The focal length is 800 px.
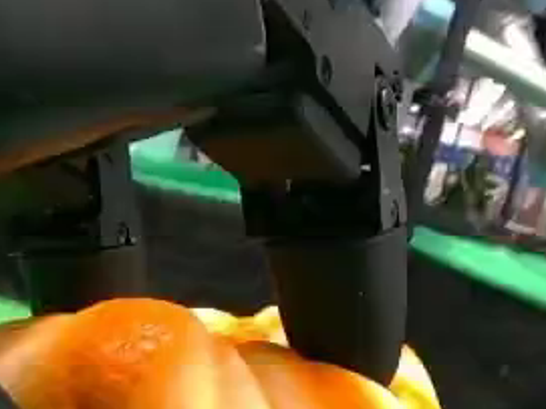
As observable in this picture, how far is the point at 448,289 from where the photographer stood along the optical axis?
95.9 cm

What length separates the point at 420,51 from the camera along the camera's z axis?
5.477 ft

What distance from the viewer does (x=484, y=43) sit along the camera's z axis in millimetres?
1692

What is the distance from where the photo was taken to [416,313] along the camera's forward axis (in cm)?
96.5

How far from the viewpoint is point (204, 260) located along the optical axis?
101.7cm

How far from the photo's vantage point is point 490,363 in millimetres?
950

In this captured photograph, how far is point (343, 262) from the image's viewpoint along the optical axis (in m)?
0.14
